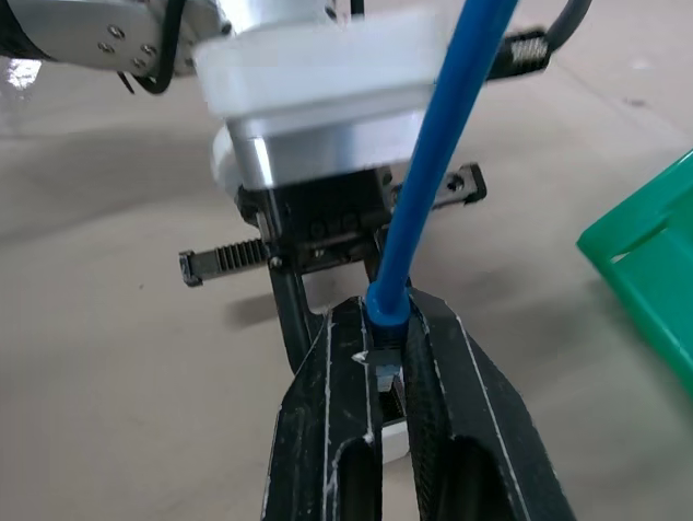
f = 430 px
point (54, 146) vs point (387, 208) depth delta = 10.8 cm
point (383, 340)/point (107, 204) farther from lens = point (107, 204)
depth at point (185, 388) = 15.6 cm
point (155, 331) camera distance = 17.0 cm
